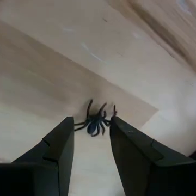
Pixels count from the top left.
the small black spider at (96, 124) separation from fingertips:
16 mm
